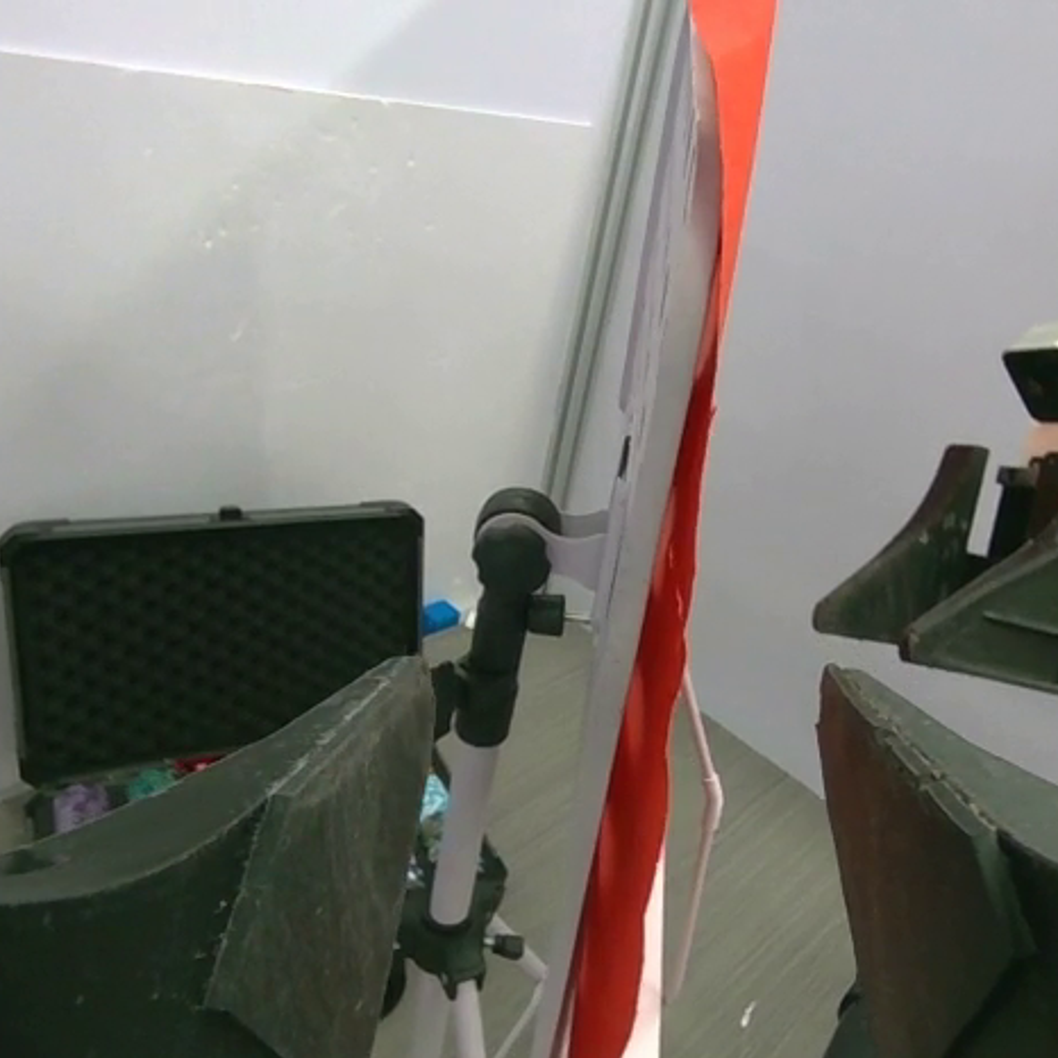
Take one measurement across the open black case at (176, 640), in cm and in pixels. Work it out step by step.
Real span ≈ 33.0 cm
Endpoints: (12, 656), (419, 617)
Span in the image = √((419 - 12)² + (656 - 617)²) = 409 px
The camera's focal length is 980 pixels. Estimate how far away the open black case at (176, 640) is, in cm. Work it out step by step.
Distance from the camera = focal length × real span / span in the image = 980 × 33.0 / 409 = 79.1 cm
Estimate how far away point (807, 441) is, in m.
1.02
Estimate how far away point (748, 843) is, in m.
0.98
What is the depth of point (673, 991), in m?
0.81
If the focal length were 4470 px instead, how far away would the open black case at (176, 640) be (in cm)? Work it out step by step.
Distance from the camera = focal length × real span / span in the image = 4470 × 33.0 / 409 = 360.7 cm
